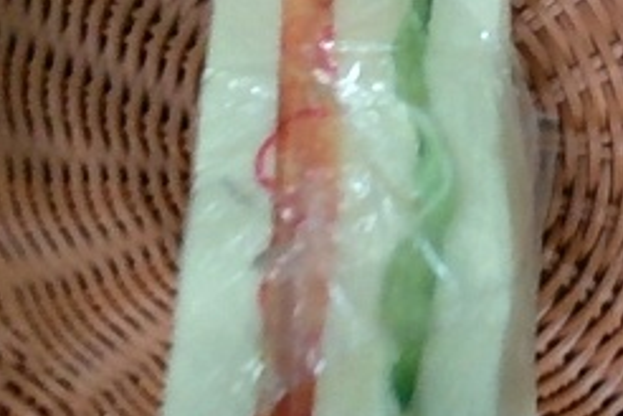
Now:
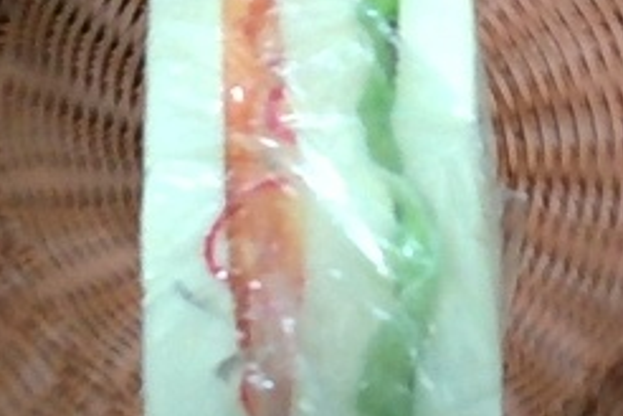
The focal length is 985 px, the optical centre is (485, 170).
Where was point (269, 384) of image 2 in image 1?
moved
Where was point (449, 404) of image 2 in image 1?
moved
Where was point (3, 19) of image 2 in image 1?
out of view
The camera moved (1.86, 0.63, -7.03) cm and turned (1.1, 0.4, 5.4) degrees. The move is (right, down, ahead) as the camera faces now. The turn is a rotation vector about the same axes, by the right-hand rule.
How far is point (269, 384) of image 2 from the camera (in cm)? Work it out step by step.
Match in image 1: it moved, so can't triangulate
Depth ≈ 10.4 cm
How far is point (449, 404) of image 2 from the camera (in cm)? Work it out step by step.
Match in image 1: it moved, so can't triangulate
Depth ≈ 10.7 cm
